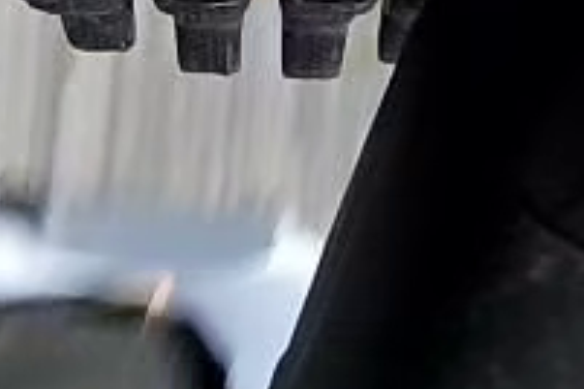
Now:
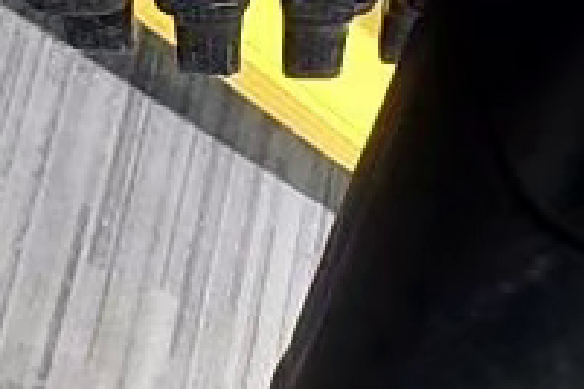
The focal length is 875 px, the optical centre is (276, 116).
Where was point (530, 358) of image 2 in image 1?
on the gripper
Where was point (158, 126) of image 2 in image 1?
out of view
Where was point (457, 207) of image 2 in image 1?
on the gripper
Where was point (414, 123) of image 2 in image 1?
on the gripper
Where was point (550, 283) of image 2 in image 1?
on the gripper
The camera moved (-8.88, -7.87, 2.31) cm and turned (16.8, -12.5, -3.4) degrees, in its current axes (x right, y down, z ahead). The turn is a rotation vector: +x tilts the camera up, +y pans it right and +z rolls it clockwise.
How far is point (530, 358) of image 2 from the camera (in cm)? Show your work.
Match in image 1: it moves with the camera, so can't triangulate
Estimated depth ≈ 5.9 cm
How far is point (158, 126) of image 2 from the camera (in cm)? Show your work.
Match in image 1: out of view, so can't triangulate
Estimated depth ≈ 79.4 cm
